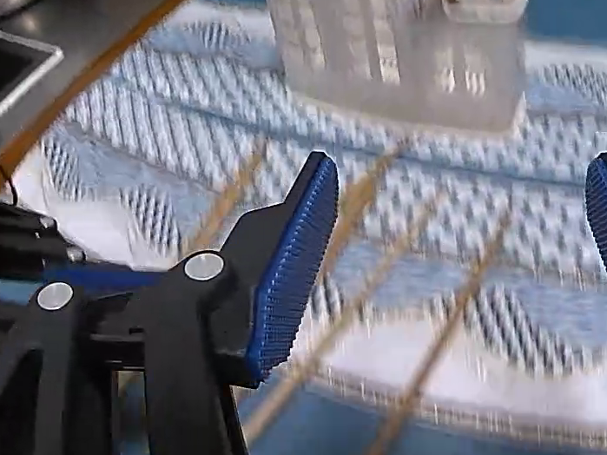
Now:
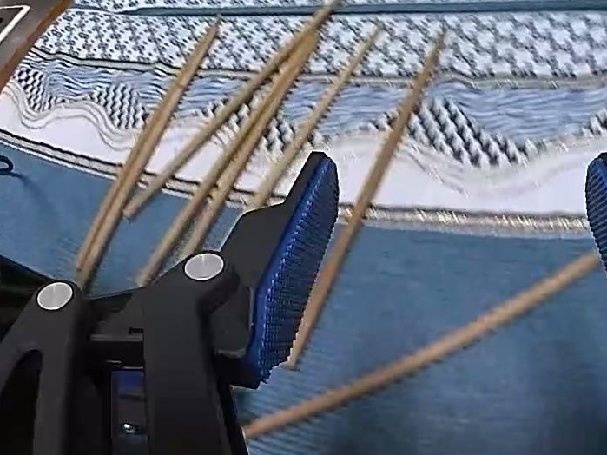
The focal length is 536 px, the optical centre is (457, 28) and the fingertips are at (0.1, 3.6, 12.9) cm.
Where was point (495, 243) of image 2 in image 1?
out of view
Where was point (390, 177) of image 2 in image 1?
[441, 369]
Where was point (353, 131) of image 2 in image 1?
[406, 309]
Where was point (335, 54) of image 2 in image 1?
[392, 214]
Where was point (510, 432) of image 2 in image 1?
out of view
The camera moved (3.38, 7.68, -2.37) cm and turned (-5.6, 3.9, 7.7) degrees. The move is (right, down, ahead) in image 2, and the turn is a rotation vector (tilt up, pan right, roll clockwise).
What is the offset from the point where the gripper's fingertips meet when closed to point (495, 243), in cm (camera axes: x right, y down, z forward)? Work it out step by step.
Same point in image 1: out of view, so can't triangulate
Depth by eye: about 24.5 cm
Right of the camera: about 1.8 cm
Down from the camera: about 10.4 cm
From the fingertips = (right, down, depth) - fingertips = (1.8, 10.4, 24.5) - (0.1, 3.6, 12.9) = (1.7, 6.8, 11.6) cm
Between the fingers? no
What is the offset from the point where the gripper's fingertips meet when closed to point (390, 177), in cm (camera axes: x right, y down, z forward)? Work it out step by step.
Same point in image 1: (441, 369)
Lens distortion: too large to triangulate
Depth by eye: about 28.2 cm
Right of the camera: about -3.7 cm
Down from the camera: about 8.1 cm
From the fingertips = (right, down, depth) - fingertips = (-3.7, 8.1, 28.2) - (0.1, 3.6, 12.9) = (-3.8, 4.5, 15.3) cm
Between the fingers? no
